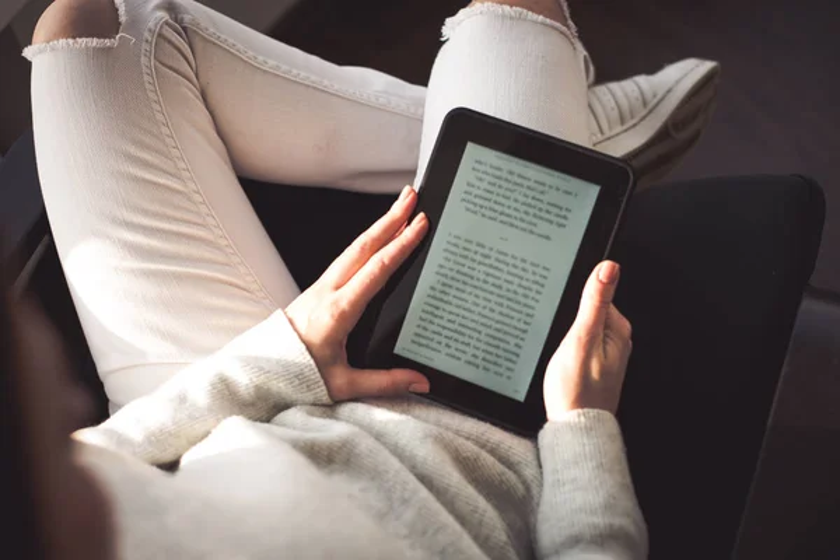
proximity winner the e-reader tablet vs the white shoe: the e-reader tablet
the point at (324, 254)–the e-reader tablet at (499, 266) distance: 17.7 centimeters
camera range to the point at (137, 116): 72.4 centimeters
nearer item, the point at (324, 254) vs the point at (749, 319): the point at (749, 319)
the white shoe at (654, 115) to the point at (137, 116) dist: 40.9 centimeters
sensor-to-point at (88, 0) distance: 73.4 centimeters
